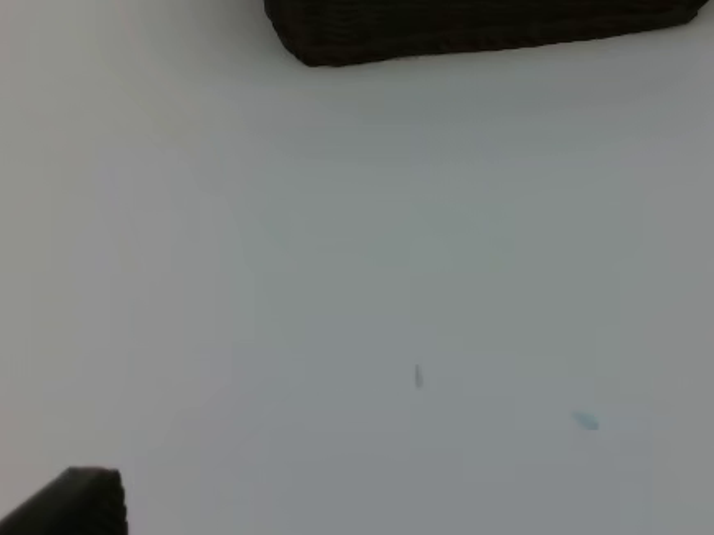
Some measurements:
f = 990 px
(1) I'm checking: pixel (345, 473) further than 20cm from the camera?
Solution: Yep
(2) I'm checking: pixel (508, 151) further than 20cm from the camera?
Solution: Yep
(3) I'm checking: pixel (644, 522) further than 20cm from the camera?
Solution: Yep
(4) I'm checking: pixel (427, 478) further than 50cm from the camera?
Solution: Nope
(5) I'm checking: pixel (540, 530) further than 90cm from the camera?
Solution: Nope
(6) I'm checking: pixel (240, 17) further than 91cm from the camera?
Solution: Nope
